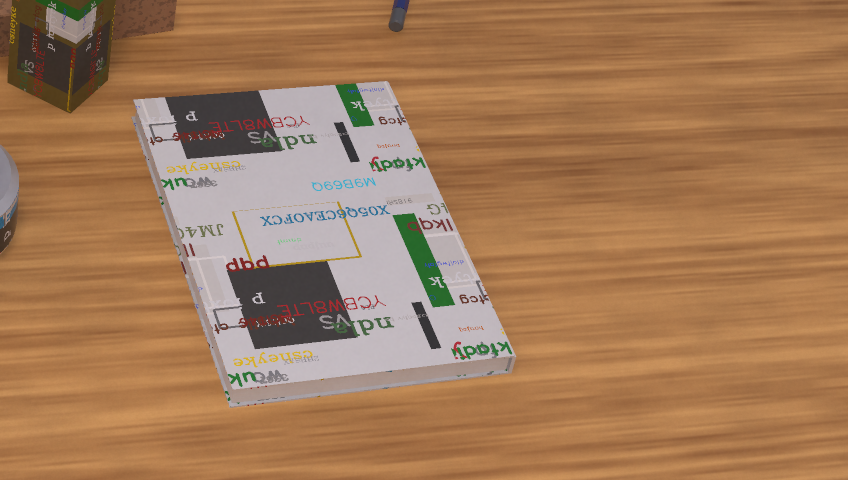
**Tell me the distance from the viewpoint to the spot at pixel (209,121).
1) 4.961 metres 2) 1.164 metres 3) 2.404 metres**
2

**Tell me the distance from the viewpoint to the book seen at (316,243).
1) 1.110 metres 2) 1.736 metres 3) 0.710 metres**
1

**Tell me the distance from the viewpoint to the spot at pixel (263,426).
1) 1.032 metres 2) 0.538 metres**
1

**Tell me the distance from the viewpoint to the spot at pixel (145,139).
1) 2.402 metres 2) 1.155 metres**
2

